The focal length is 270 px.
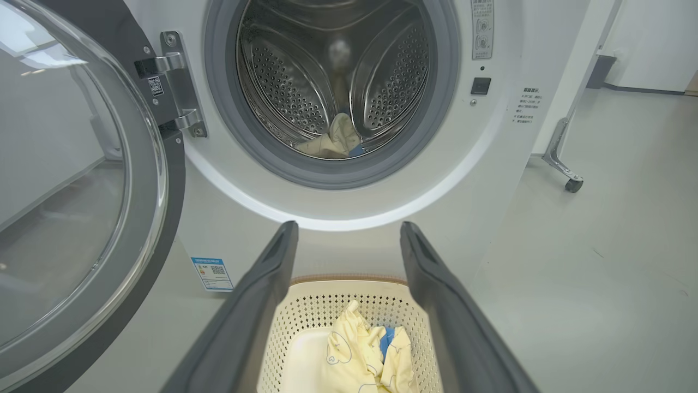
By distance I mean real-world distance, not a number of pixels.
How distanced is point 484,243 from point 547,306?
29.5 centimetres

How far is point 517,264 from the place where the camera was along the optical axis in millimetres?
710

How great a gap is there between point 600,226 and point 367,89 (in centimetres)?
87.0

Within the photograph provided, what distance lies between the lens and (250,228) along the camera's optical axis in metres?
0.479

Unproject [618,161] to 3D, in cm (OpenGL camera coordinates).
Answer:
(129.1, 13.8, -122.7)

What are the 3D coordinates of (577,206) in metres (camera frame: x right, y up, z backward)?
(0.815, -0.057, -0.929)

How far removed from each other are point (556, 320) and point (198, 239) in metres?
0.770

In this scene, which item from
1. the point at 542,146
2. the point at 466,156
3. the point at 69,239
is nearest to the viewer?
the point at 69,239

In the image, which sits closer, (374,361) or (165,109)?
(165,109)

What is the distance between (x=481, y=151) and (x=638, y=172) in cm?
133.6

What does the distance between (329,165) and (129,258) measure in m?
0.292

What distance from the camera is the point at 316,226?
1.574 feet

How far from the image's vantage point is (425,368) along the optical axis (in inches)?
16.65

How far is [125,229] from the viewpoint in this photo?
0.271 metres

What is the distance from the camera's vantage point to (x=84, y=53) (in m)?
0.226

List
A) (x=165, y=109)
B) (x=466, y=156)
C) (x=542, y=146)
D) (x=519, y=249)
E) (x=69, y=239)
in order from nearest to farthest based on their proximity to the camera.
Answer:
(x=69, y=239) → (x=165, y=109) → (x=466, y=156) → (x=519, y=249) → (x=542, y=146)

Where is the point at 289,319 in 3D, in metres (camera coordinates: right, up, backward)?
(-0.109, -0.238, -0.496)

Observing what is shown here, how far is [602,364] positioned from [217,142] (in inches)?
32.05

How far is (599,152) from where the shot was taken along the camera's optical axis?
4.296 ft

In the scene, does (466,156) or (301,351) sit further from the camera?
(301,351)

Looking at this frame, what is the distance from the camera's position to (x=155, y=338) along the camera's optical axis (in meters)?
0.534

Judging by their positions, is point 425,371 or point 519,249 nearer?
point 425,371

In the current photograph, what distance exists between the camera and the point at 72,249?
0.823 ft
